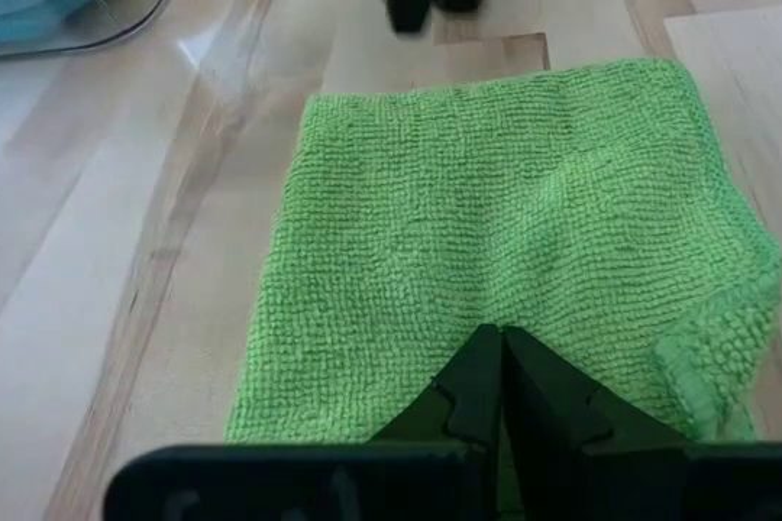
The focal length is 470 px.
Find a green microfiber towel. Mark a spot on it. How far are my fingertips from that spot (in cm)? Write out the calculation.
Where the fingertips would meet: at (502, 346), depth ≈ 11.0 cm
Green microfiber towel: at (520, 201), depth ≈ 12.5 cm
Ahead = object depth − fingertip depth = 12.5 − 11.0 = 1.5 cm
Right of the fingertips ≈ 0.6 cm
Down from the fingertips ≈ -3.6 cm
Distance = √(ahead² + right² + down²) = √(1.5² + 0.6² + (-3.6)²) = 3.9 cm
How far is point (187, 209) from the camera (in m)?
0.150
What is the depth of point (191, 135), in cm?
16.9
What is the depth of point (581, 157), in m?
0.129
